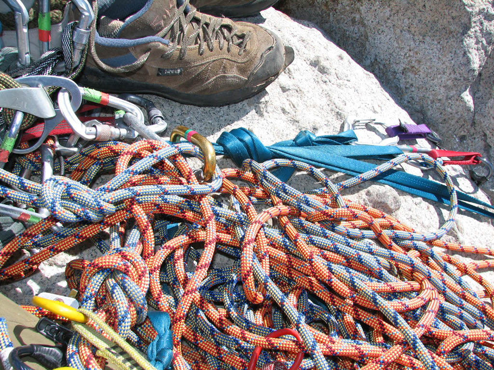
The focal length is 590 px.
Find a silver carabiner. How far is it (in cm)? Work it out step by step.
Location: (95, 125)
Opposite edges: (60, 108), (143, 124)
Span in pixels = √((143 − 60)² + (124 − 108)²) = 85 px
True span ≈ 10.4 cm
Depth = focal length × true span / span in pixels = 590 × 10.4 / 85 = 72.2 cm
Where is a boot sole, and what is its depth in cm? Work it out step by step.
Location: (171, 94)
Opposite edges: (79, 83), (273, 80)
Span in pixels = √((273 − 79)² + (83 − 80)²) = 194 px
True span ≈ 27.6 cm
Depth = focal length × true span / span in pixels = 590 × 27.6 / 194 = 83.9 cm
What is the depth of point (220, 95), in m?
0.86
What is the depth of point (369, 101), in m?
1.05
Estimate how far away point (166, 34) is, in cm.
79.7
